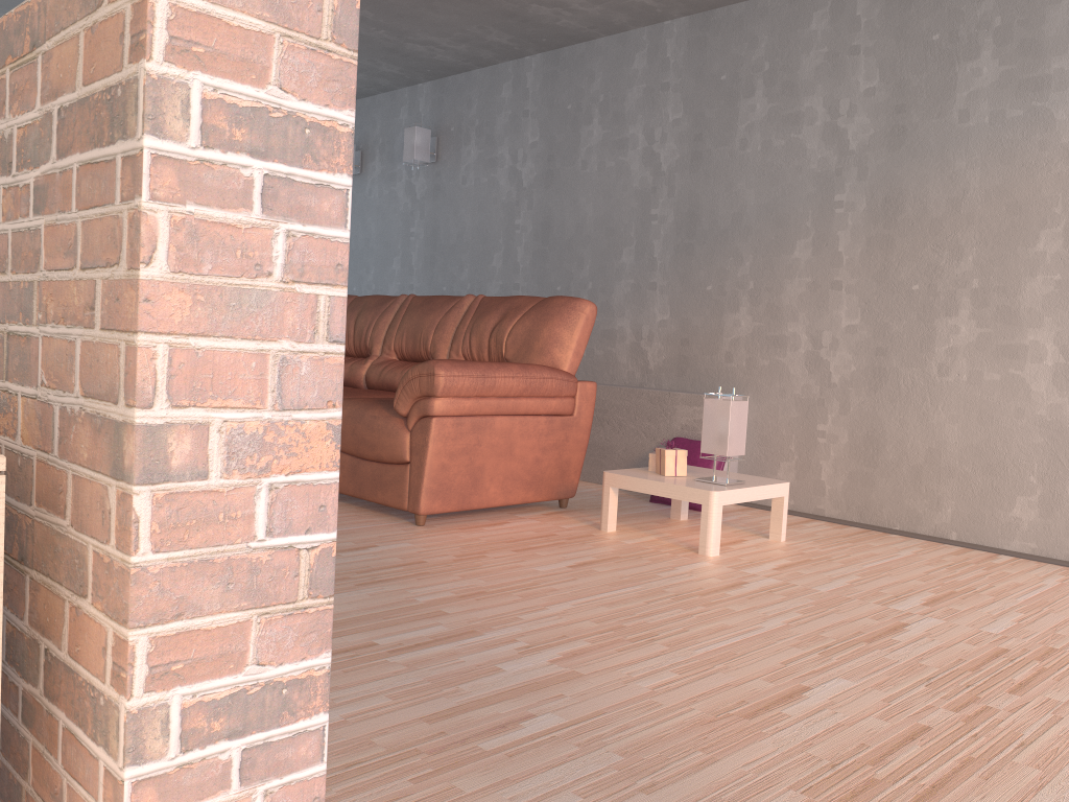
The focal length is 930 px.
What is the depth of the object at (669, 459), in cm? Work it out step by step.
Opposite edges: (671, 442), (671, 476)
True span ≈ 13.8 cm
Apparent span = 476 - 442 = 34 px
Depth = focal length · true span / apparent span = 930 · 13.8 / 34 = 377.5 cm
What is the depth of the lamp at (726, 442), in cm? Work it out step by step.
Opposite edges: (720, 388), (714, 484)
True span ≈ 37.4 cm
Apparent span = √((720 - 714)² + (484 - 388)²) = 96 px
Depth = focal length · true span / apparent span = 930 · 37.4 / 96 = 362.3 cm
